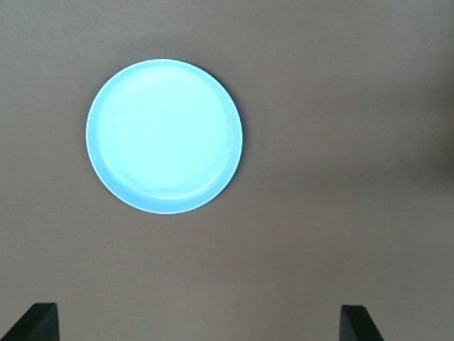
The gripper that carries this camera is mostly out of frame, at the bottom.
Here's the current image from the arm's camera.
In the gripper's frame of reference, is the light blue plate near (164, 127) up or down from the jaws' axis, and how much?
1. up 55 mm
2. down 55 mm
1
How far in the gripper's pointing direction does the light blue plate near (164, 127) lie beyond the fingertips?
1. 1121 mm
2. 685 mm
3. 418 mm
3
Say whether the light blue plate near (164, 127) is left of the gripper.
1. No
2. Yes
2
